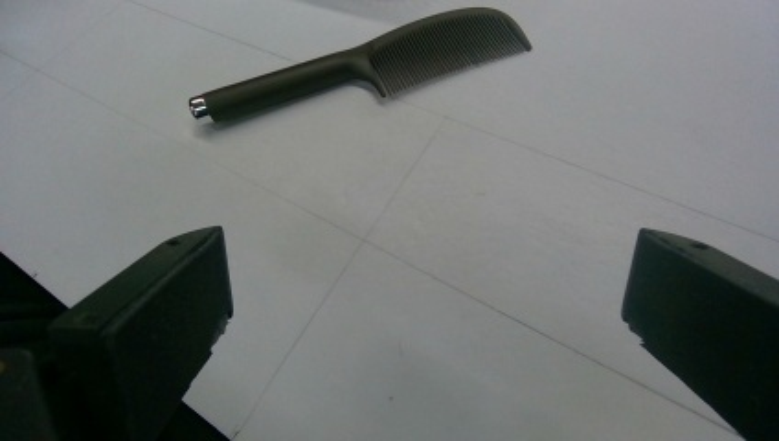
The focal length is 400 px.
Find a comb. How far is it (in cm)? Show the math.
Pixel: (465, 37)
Edges: (213, 121), (513, 22)
Size in pixels = √((513 − 213)² + (121 − 22)²) = 316 px
Actual size ≈ 20.6 cm
Depth = focal length × actual size ÷ size in pixels = 400 × 20.6 ÷ 316 = 26.1 cm
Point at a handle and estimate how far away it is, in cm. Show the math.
Pixel: (252, 96)
Edges: (192, 110), (365, 64)
Size in pixels = √((365 − 192)² + (110 − 64)²) = 179 px
Actual size ≈ 11.0 cm
Depth = focal length × actual size ÷ size in pixels = 400 × 11.0 ÷ 179 = 24.6 cm
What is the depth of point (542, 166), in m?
0.22
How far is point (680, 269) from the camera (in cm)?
7.8
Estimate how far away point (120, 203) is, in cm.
24.0
